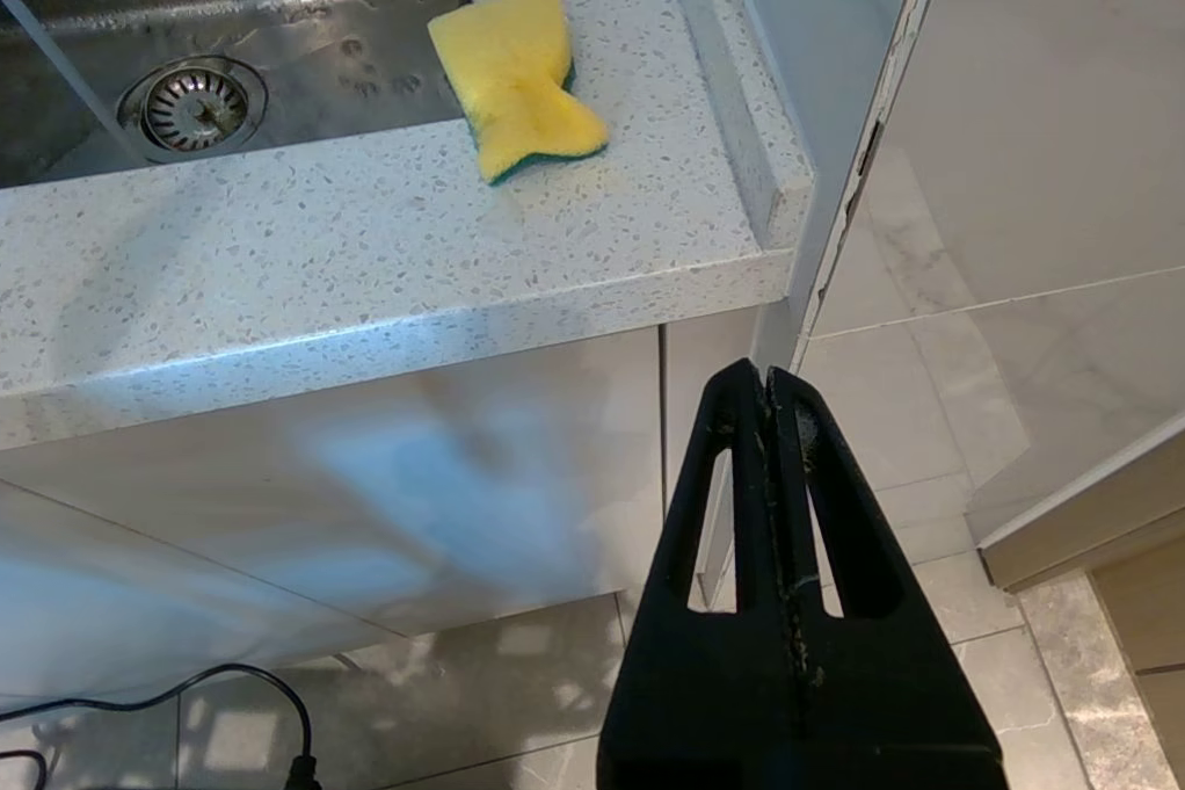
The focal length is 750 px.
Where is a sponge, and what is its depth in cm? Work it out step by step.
Location: (499, 38)
Opposite edges: (460, 104), (571, 65)
Size in the image = √((571 − 460)² + (104 − 65)²) = 118 px
Physical size ≈ 5.4 cm
Depth = focal length × physical size ÷ size in the image = 750 × 5.4 ÷ 118 = 34.3 cm
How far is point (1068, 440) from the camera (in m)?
0.68
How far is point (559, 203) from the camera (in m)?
0.32
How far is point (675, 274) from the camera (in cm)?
31.4
